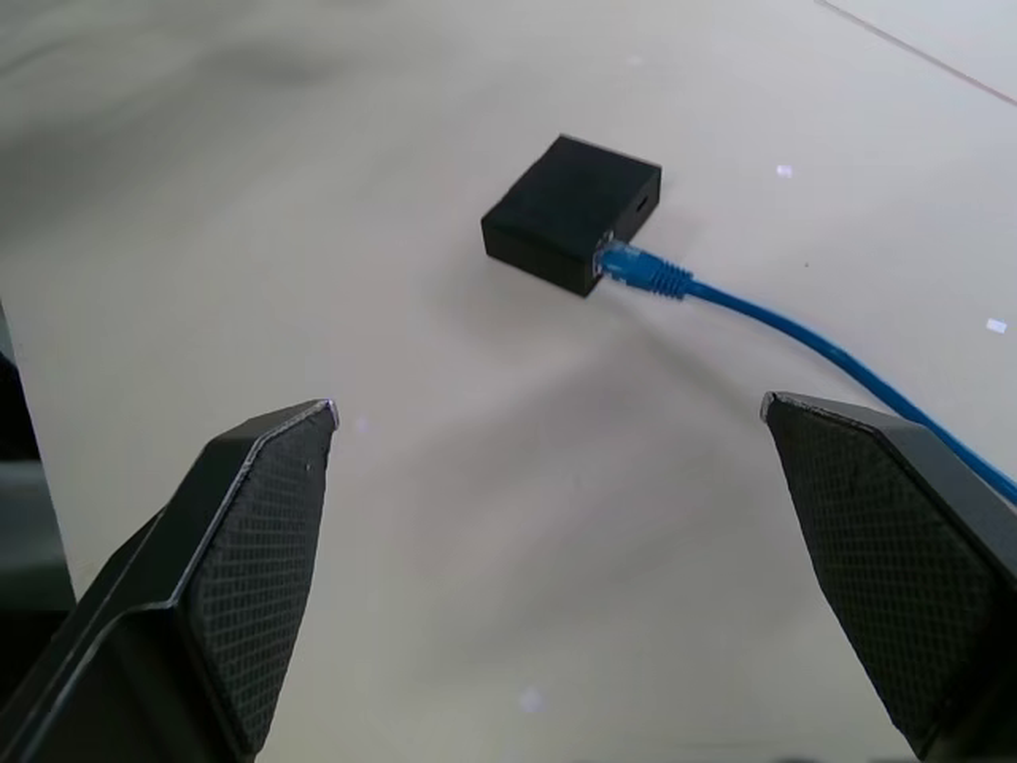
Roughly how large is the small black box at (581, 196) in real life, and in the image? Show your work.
Physical size ≈ 5.5 cm
Edges: (526, 269), (615, 153)
Size in pixels = √((615 - 526)² + (269 - 153)²) = 146 px
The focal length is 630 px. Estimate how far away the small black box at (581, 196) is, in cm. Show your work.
Distance from the camera = focal length × physical size / size in pixels = 630 × 5.5 / 146 = 23.7 cm
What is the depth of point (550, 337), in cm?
21.5
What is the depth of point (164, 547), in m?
0.06
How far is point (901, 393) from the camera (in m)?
0.18
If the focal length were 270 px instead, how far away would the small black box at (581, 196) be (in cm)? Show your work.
Distance from the camera = focal length × physical size / size in pixels = 270 × 5.5 / 146 = 10.2 cm
